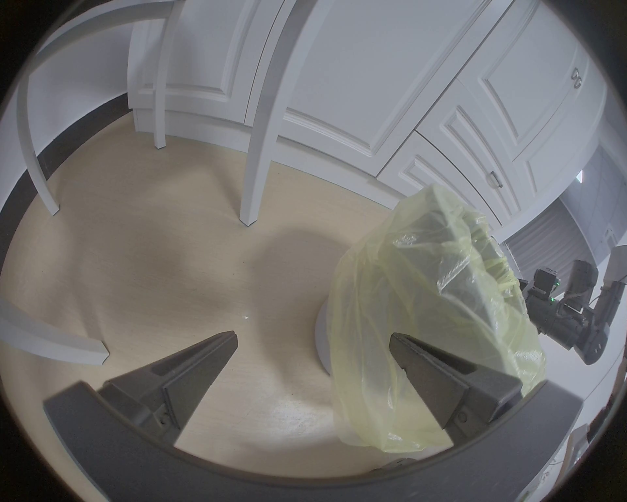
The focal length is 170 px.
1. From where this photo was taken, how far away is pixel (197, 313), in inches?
8.0 in
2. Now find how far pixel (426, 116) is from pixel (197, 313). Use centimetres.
62.4 cm
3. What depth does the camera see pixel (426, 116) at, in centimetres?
30.0 cm
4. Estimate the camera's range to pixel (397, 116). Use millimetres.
318 mm
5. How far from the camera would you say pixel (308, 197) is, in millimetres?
431 mm
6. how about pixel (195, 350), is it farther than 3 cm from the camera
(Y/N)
Y
